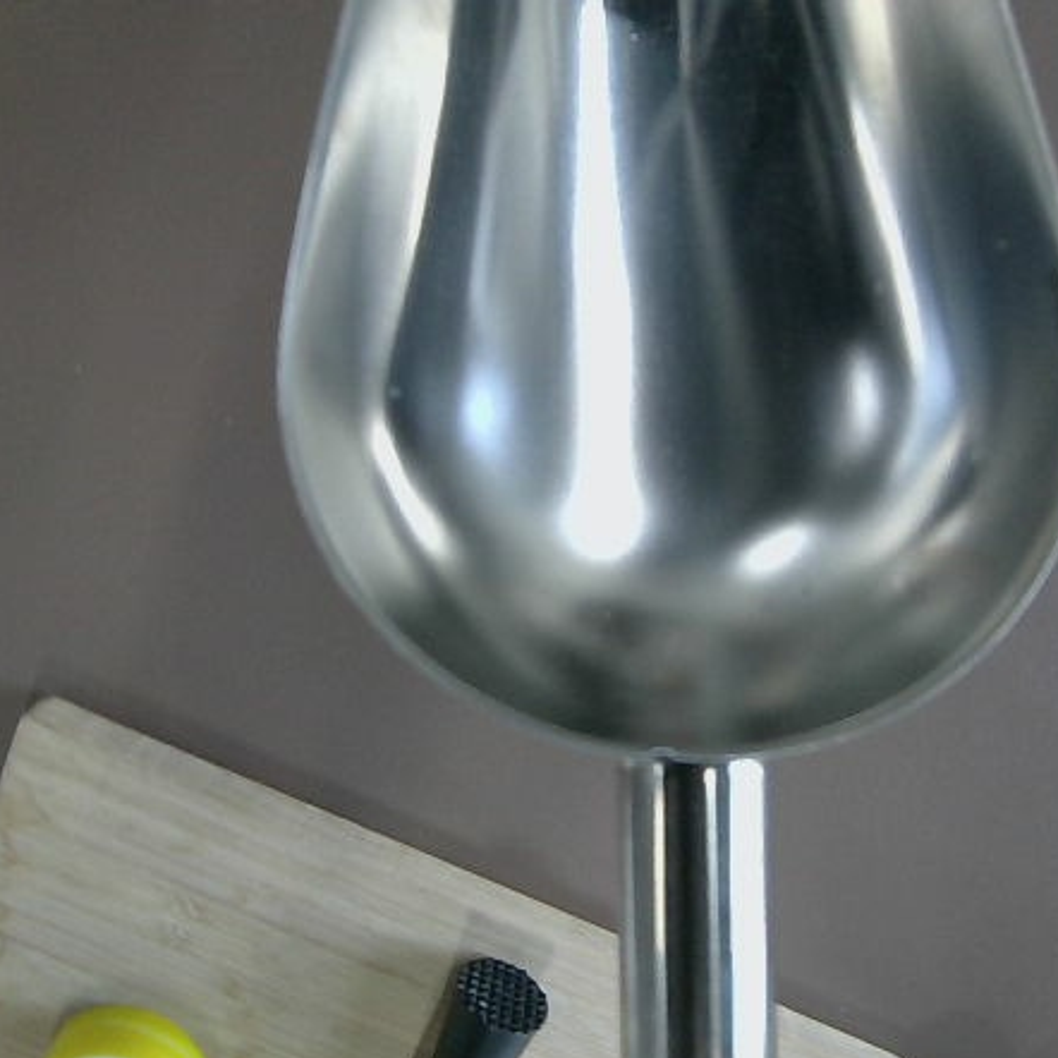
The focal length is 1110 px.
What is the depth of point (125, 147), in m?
0.32
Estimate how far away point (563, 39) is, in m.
0.14
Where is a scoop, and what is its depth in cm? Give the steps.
Location: (683, 353)
Endpoints: (338, 574), (1042, 574)
Span in pixels = 1042 − 338 = 704 px
True span ≈ 8.4 cm
Depth = focal length × true span / span in pixels = 1110 × 8.4 / 704 = 13.2 cm
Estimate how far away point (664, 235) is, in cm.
13.1
